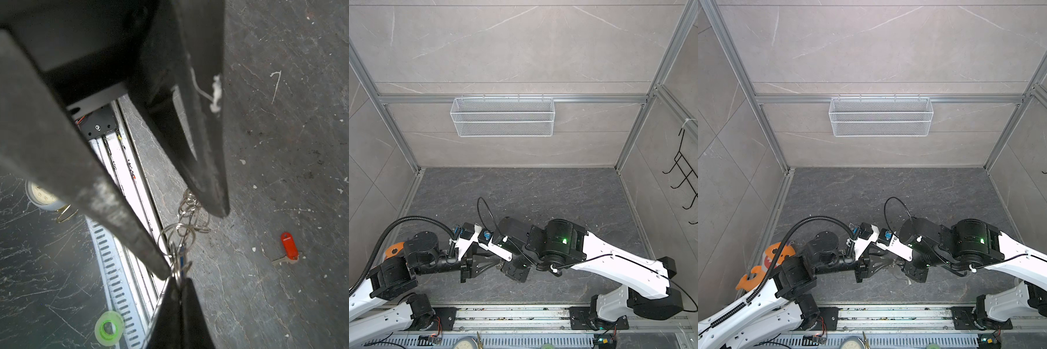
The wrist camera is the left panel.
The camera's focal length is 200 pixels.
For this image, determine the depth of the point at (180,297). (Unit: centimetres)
7.8 cm

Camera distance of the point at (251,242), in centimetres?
37.5 cm

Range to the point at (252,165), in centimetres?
38.6 cm

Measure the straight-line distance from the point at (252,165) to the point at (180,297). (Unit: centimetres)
35.0 cm

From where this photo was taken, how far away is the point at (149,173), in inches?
15.5 in

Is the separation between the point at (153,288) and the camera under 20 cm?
no

